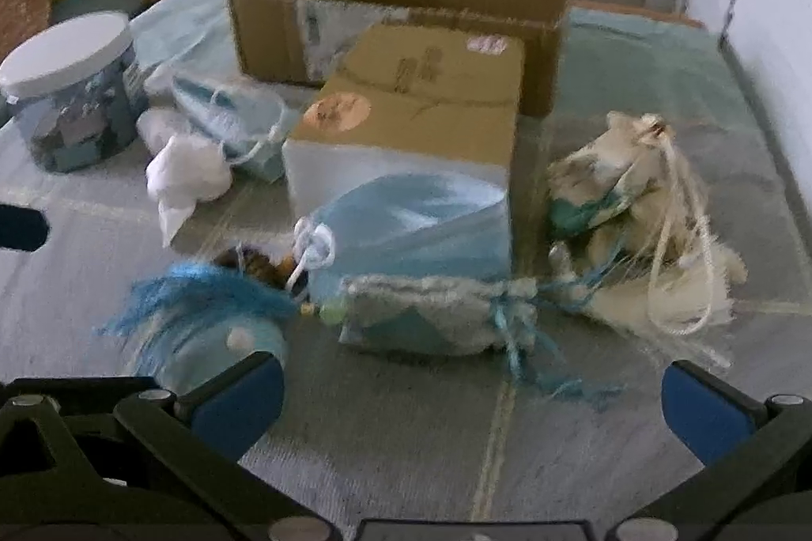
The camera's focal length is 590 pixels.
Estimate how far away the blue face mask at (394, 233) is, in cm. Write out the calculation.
True size: about 8.4 cm
Endpoints: (295, 247), (509, 219)
Size in the image = sqrt((509 - 295)^2 + (247 - 219)^2) = 216 px
Depth = focal length * true size / size in the image = 590 * 8.4 / 216 = 22.9 cm
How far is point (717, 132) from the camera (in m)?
0.35
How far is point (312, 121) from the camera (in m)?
0.24
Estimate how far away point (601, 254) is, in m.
0.26
